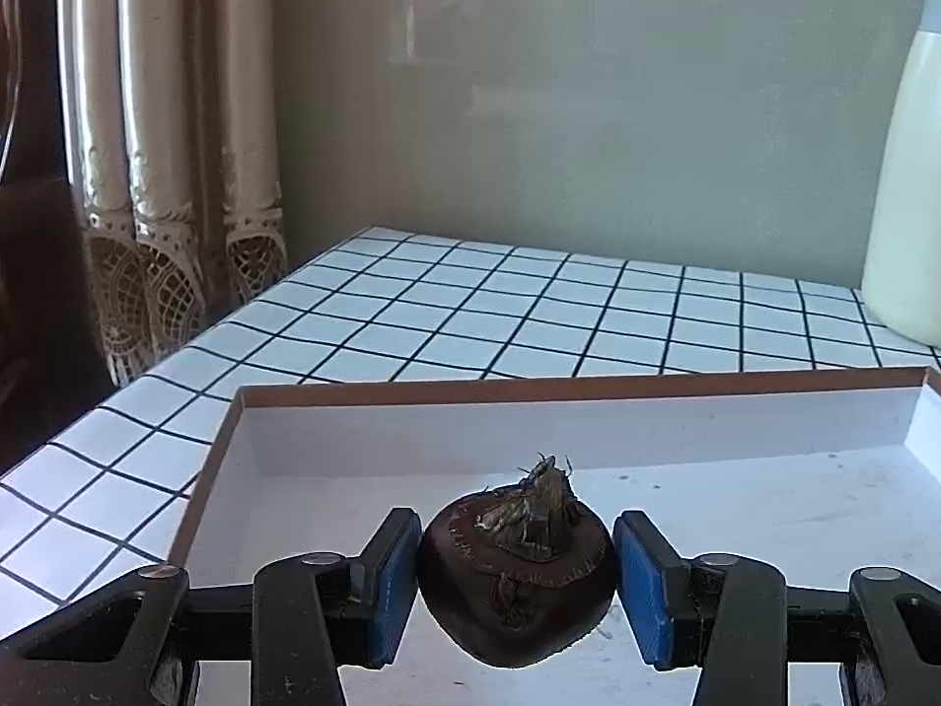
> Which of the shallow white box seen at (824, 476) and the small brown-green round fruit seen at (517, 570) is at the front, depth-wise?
The small brown-green round fruit
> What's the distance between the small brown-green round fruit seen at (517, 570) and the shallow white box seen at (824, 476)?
250mm
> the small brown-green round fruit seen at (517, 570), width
36mm
